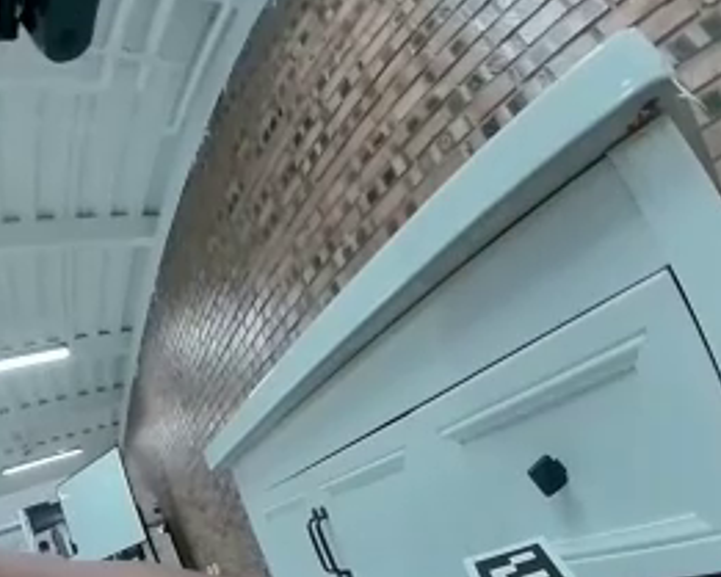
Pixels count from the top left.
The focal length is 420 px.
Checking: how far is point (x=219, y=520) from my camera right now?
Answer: 97 in.
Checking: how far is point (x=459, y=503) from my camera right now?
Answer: 15 in.
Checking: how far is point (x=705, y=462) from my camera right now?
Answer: 8 in.
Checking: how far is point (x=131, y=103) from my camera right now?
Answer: 88 in.
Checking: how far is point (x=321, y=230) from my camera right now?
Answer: 54 in.
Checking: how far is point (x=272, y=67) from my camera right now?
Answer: 65 in.
